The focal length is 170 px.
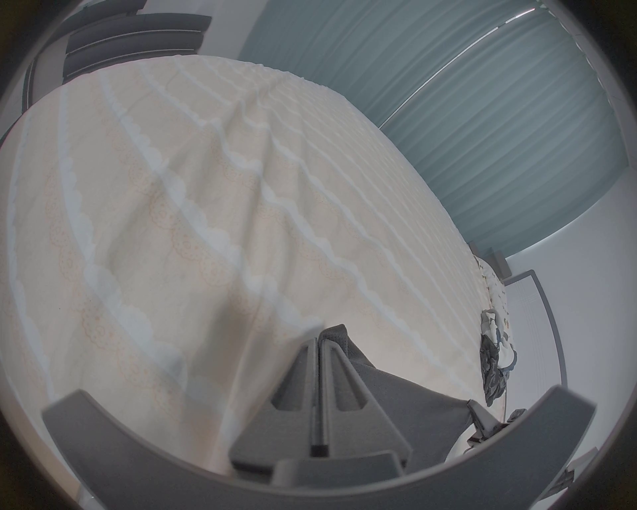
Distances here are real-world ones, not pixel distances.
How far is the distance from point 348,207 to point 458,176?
147.6 centimetres

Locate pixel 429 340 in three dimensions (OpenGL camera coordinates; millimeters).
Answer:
(169, -129, -216)

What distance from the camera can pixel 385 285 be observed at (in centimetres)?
20.2

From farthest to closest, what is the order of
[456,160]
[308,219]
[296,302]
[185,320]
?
1. [456,160]
2. [308,219]
3. [296,302]
4. [185,320]

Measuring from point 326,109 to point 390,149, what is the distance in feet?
1.423

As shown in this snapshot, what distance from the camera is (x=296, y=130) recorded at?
0.244 m

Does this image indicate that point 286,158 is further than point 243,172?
Yes

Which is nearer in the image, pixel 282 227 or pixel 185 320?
pixel 185 320

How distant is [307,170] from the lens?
0.209 m

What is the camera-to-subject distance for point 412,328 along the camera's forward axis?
0.202 m

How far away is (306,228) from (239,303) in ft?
0.304

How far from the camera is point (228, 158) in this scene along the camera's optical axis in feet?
0.466

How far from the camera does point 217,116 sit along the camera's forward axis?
6.09 inches

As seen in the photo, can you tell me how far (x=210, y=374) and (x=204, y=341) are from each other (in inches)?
0.77

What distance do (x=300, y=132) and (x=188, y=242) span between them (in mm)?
254

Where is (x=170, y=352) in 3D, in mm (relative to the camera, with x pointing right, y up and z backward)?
(-81, -53, -68)

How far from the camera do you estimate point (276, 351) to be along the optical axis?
103mm

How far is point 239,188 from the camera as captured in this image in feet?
0.448

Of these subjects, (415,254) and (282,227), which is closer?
(282,227)

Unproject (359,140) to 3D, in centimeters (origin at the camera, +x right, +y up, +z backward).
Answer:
(12.2, 33.8, -44.2)

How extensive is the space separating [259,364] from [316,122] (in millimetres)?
420

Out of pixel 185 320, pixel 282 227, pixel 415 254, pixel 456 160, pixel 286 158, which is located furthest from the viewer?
pixel 456 160

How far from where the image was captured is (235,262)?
11.2cm
